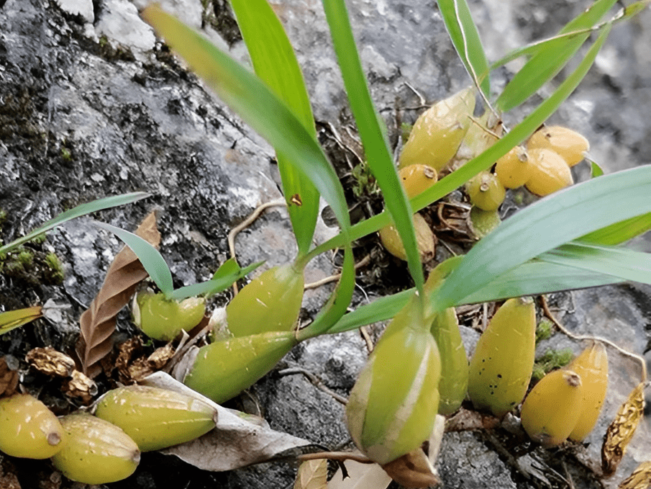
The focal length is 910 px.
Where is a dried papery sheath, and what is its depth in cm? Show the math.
Location: (622, 429)
Edges: (603, 473), (643, 383)
Span in pixels = sqrt((643 - 603)**2 + (473 - 383)**2) = 98 px
Actual span ~ 3.2 cm
Distance = focal length * actual span / span in pixels = 910 * 3.2 / 98 = 29.7 cm
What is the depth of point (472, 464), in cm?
31.0
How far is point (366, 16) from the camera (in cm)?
43.2
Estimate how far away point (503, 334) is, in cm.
27.3
